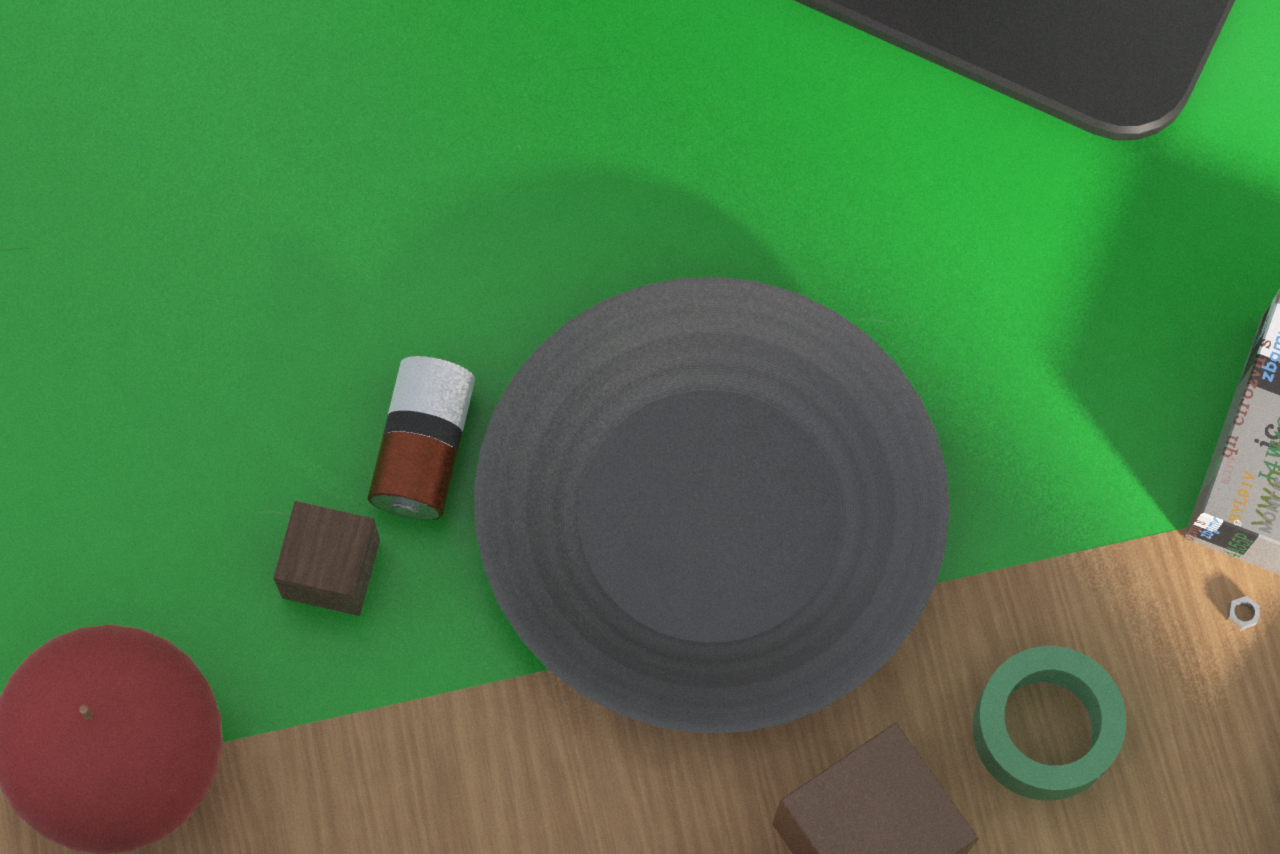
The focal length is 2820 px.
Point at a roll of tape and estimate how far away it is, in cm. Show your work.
Position in the image: (1075, 680)
Endpoints: (1000, 783), (1096, 663)
Apparent size = √((1096 − 1000)² + (783 − 663)²) = 154 px
Real size ≈ 5.1 cm
Distance from the camera = focal length × real size / apparent size = 2820 × 5.1 / 154 = 93.4 cm
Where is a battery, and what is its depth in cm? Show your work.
Position in the image: (421, 438)
Endpoints: (402, 516), (441, 359)
Apparent size = √((441 − 402)² + (516 − 359)²) = 162 px
Real size ≈ 5.5 cm
Distance from the camera = focal length × real size / apparent size = 2820 × 5.5 / 162 = 95.7 cm
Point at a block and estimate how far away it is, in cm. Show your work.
Position in the image: (327, 558)
Endpoints: (316, 606), (337, 510)
Apparent size = √((337 − 316)² + (606 − 510)²) = 98 px
Real size ≈ 3.4 cm
Distance from the camera = focal length × real size / apparent size = 2820 × 3.4 / 98 = 97.8 cm
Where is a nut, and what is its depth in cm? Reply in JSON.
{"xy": [1249, 605], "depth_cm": 95.0}
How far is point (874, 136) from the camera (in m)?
1.005
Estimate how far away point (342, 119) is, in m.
1.005
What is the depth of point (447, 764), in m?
0.933
